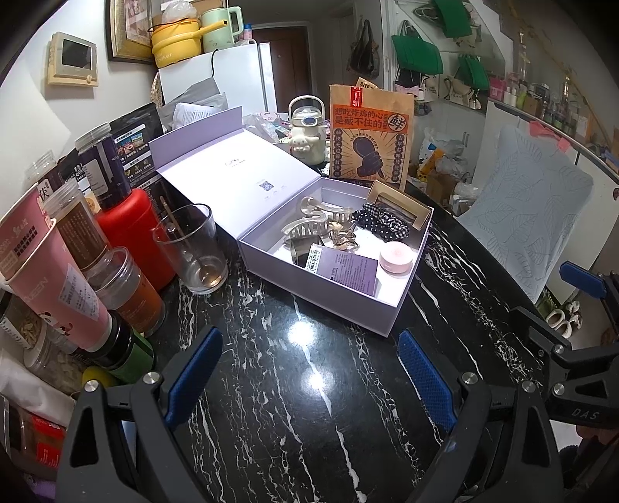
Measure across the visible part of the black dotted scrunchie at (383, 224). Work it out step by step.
Real size: about 4.5 cm
Opposite edges: (374, 235), (388, 211)
Apparent size = sqrt((388 - 374)^2 + (235 - 211)^2) = 28 px
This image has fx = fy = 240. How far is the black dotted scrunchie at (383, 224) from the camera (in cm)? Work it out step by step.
Distance = focal length * real size / apparent size = 240 * 4.5 / 28 = 38.6 cm
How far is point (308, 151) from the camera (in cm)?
56.8
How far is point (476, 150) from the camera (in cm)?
158.2
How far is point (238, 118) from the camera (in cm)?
43.1
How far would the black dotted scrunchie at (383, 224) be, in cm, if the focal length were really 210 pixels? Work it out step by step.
Distance = focal length * real size / apparent size = 210 * 4.5 / 28 = 33.8 cm
